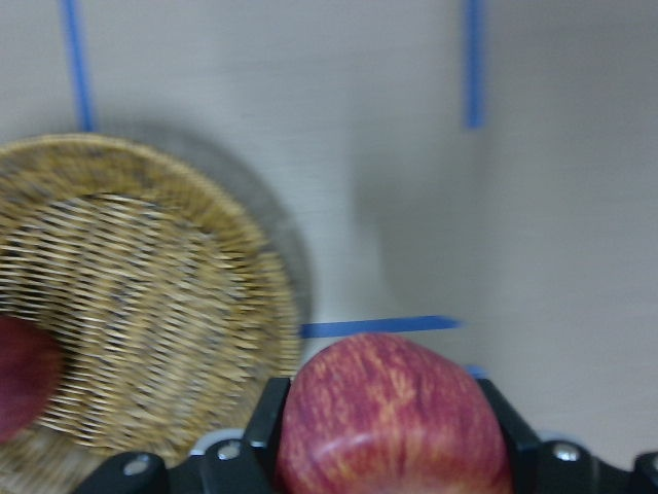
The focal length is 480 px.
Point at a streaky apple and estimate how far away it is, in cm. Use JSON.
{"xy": [385, 416], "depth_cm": 11.0}
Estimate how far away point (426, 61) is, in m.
0.29
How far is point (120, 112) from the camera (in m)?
0.31
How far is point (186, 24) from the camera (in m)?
0.29
